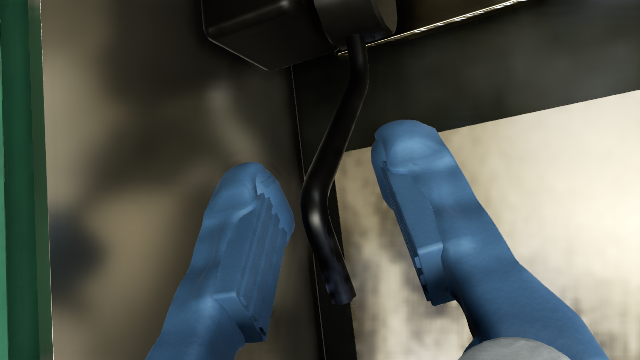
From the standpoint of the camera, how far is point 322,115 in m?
0.216

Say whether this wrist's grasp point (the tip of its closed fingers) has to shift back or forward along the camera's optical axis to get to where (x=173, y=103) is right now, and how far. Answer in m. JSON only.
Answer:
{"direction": "forward", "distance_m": 0.031}

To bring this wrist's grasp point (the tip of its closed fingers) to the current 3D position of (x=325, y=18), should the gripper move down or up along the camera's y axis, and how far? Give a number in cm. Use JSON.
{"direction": "up", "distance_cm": 5.5}

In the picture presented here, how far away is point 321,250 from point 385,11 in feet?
0.308

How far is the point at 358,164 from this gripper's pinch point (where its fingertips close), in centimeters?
8.4

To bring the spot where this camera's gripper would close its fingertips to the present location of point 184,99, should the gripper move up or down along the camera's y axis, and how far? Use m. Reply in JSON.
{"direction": "up", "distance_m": 0.027}

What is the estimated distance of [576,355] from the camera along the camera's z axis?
0.063 m

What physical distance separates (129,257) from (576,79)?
159 millimetres

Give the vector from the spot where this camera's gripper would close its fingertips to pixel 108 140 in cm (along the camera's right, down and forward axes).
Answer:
(-5.9, -1.1, 0.6)

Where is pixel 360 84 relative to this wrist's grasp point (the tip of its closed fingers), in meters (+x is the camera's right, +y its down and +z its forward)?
(0.011, -0.032, 0.037)

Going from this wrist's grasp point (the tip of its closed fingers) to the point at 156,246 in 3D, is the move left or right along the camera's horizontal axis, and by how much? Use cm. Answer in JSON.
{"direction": "left", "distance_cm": 4.9}

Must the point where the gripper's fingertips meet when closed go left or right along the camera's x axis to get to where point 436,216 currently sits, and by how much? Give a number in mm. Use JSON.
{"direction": "right", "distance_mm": 19}

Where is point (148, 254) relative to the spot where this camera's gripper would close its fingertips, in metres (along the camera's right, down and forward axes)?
(-0.050, 0.021, 0.011)

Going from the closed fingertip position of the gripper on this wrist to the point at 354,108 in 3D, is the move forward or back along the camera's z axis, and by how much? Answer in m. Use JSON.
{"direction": "forward", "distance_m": 0.026}

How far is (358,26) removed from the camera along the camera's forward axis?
0.166 meters

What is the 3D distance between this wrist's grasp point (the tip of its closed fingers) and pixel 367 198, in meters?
0.082

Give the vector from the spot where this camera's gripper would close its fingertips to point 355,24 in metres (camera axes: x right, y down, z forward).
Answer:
(0.009, -0.053, 0.042)

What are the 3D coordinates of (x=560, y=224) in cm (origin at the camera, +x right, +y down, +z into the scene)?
(8.5, 1.6, 17.1)

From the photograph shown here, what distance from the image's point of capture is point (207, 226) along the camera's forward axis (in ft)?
0.364
